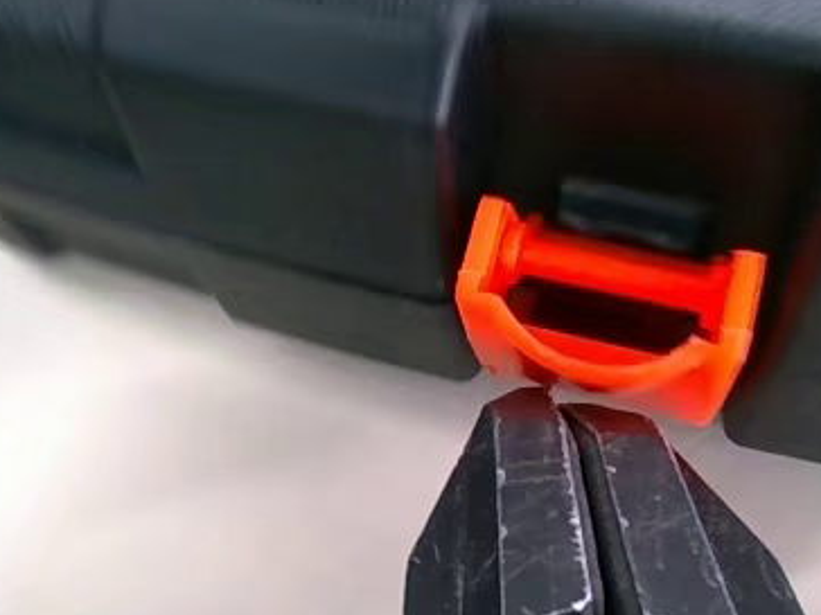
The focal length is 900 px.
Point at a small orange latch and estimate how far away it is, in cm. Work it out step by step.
Location: (684, 379)
Edge pixels: (457, 281), (749, 342)
Apparent span = sqrt((749 - 457)**2 + (342 - 281)**2) = 298 px
True span ~ 2.8 cm
Distance from the camera = focal length * true span / apparent span = 900 * 2.8 / 298 = 8.5 cm
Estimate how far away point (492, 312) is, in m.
0.09
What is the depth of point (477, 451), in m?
0.08
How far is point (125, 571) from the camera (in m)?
0.12
